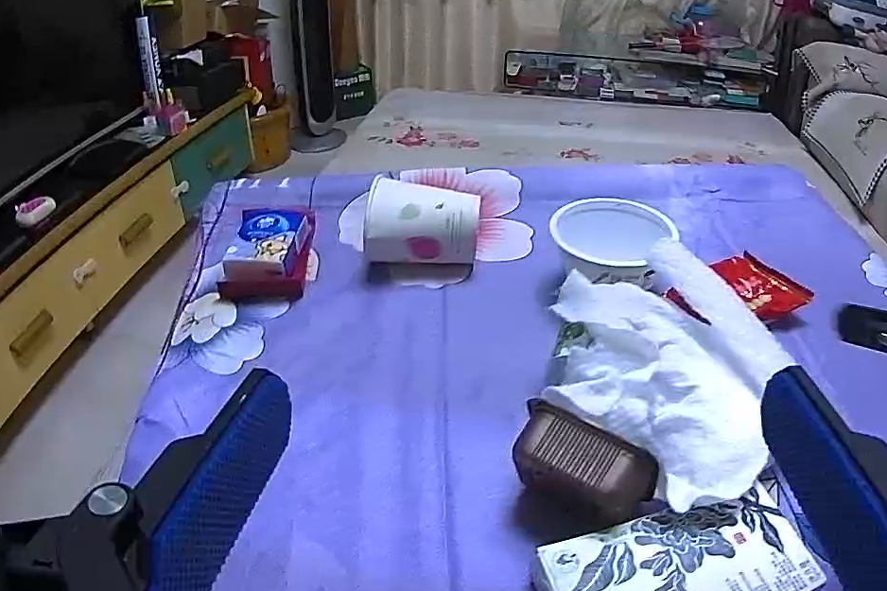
Is the paper cup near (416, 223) less than 0.042 m in width? Yes or no? -> no
Is the white bowl near (605, 236) found to the left or right of the paper cup in this wrist-cam image? -> right
